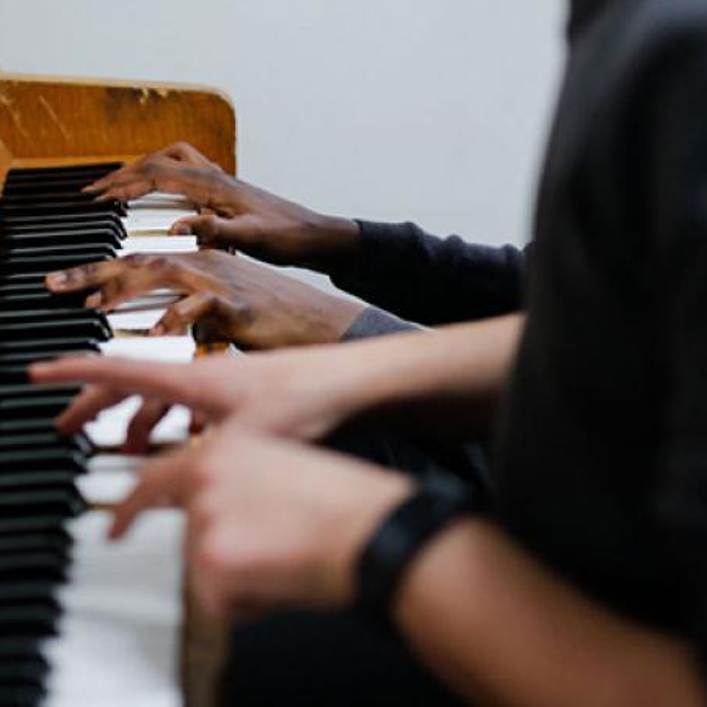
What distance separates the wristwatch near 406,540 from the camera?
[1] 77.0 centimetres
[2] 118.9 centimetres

1

